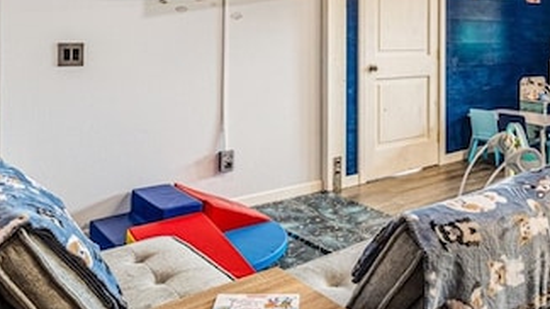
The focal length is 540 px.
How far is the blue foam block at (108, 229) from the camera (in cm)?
288.3
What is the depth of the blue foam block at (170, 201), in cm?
294.3
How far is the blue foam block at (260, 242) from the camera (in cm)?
276.2
